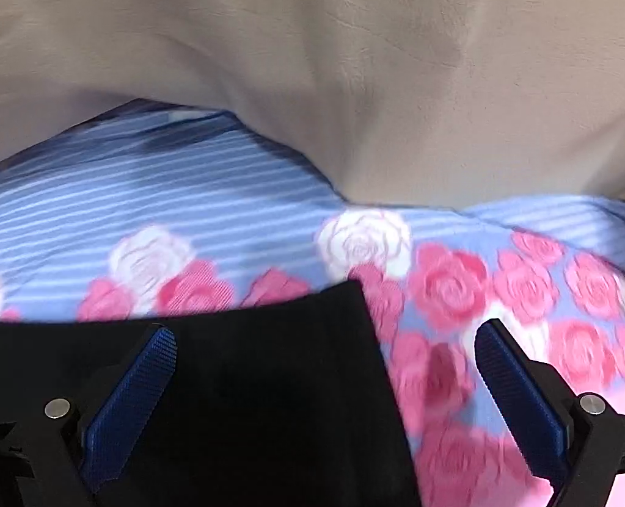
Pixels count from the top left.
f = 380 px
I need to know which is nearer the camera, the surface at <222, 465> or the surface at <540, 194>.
surface at <222, 465>
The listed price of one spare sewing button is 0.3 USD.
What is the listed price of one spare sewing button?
The listed price of one spare sewing button is 0.3 USD.
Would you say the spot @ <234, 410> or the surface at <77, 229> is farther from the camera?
surface at <77, 229>
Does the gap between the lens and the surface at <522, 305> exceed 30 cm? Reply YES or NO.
NO
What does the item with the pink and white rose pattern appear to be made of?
Fabric
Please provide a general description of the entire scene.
The photo shows a close view of several pieces of cloth. A plain beige cloth lies across the top, a blue cloth with white stripes and pink and white roses fills the middle and right, and a black cloth lies at the lower left. Two gripper fingers with blue pads are visible in the lower part of the view.
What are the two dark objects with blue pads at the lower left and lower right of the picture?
Gripper fingers
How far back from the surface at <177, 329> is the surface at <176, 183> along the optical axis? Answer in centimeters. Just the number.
2.6
